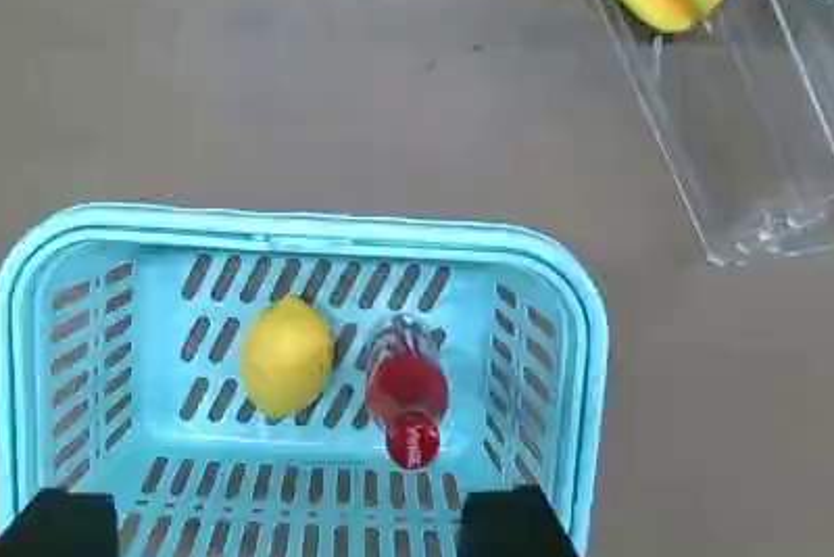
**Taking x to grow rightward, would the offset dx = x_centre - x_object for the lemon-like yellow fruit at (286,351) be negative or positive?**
positive

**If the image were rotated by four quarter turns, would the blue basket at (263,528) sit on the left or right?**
left

